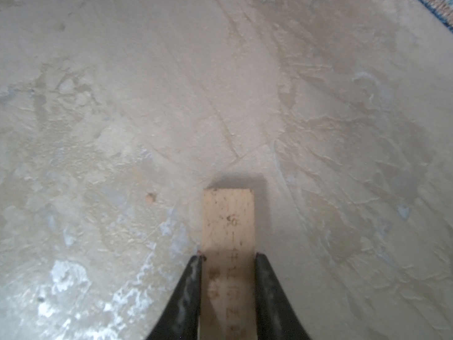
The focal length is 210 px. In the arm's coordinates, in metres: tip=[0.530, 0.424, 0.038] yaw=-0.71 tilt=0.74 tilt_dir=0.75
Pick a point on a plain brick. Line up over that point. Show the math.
Plain brick: at (228, 220)
Where the gripper would land: (225, 270)
Offset right in the image ≈ 0.002 m
Offset up in the image ≈ 0.020 m
Image right, in the arm's axes = (cos(yaw), sin(yaw)) = (cos(-0.71), sin(-0.71)) = (0.758, -0.652)
Image up, in the arm's axes = (-sin(yaw), cos(yaw)) = (0.652, 0.758)
Move = offset right × image right + offset up × image up = 0.002 × (0.758, -0.652) + 0.020 × (0.652, 0.758) = (0.015, 0.014) m
Goal = tip + move = (0.530, 0.424) + (0.015, 0.014) = (0.545, 0.438) m
Distance to move = √(0.015² + 0.014²) = 0.021 m
Lined up to begin with (within 0.02 m)? 0.021 ≥ 0.02, so no
